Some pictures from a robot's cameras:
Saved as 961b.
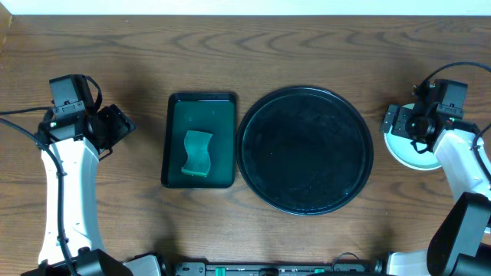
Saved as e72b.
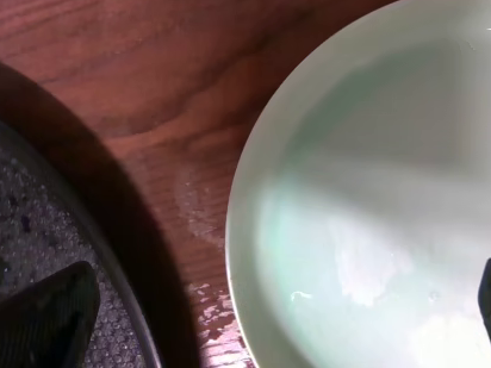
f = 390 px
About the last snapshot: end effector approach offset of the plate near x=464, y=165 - 70 mm.
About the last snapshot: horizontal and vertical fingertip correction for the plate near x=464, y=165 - Right by 74 mm, up by 0 mm.
